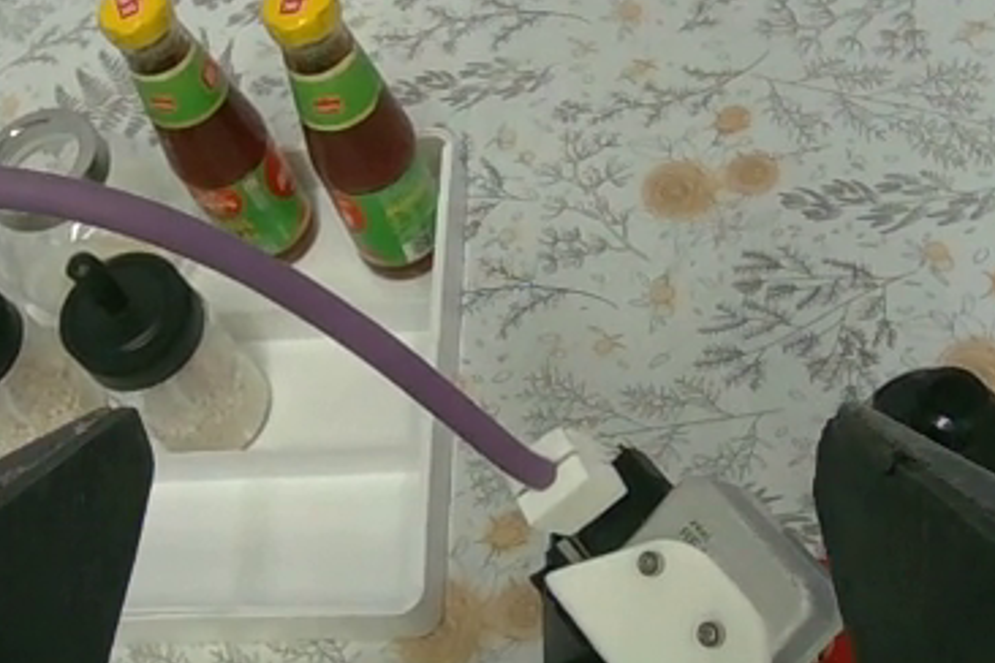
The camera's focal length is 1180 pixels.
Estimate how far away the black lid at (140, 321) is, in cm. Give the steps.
True size: about 6.6 cm
Opposite edges: (61, 321), (205, 321)
Size in the image = 205 - 61 = 144 px
Depth = focal length * true size / size in the image = 1180 * 6.6 / 144 = 54.1 cm
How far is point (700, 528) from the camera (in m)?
0.251
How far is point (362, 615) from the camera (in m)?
0.513
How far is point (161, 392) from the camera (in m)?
0.541
